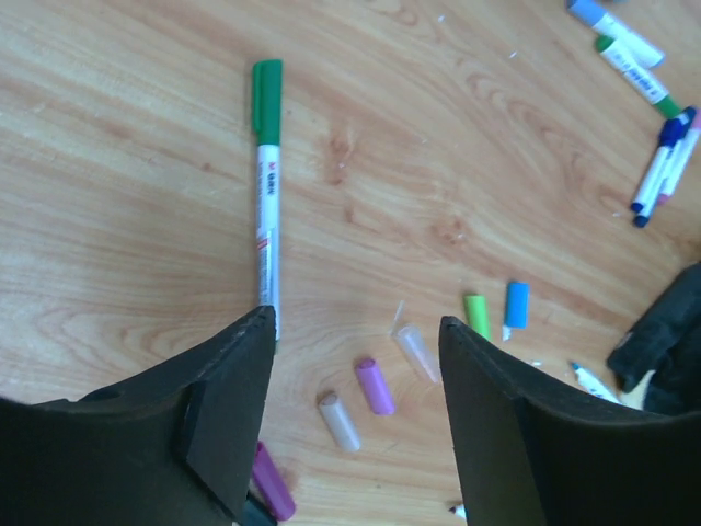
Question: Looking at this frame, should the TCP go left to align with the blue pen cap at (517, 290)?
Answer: No

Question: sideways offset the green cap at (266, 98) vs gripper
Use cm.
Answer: 4.4 centimetres to the left

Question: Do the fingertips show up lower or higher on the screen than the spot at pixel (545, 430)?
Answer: Higher

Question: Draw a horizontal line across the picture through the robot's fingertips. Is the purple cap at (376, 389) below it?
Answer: Yes

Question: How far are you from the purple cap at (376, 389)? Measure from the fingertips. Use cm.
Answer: Around 9.9 centimetres

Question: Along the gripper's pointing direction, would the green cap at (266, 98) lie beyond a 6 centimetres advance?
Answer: Yes

